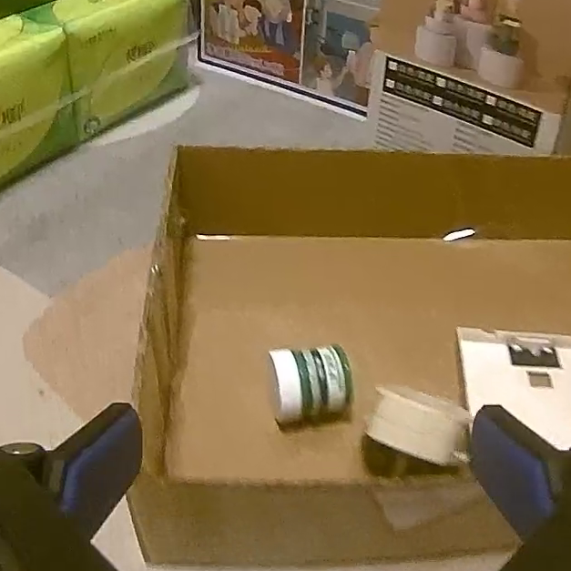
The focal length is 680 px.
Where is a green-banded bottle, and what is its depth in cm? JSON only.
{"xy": [311, 386], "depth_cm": 28.5}
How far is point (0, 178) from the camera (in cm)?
42.3
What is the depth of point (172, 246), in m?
0.328
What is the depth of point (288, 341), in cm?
34.2
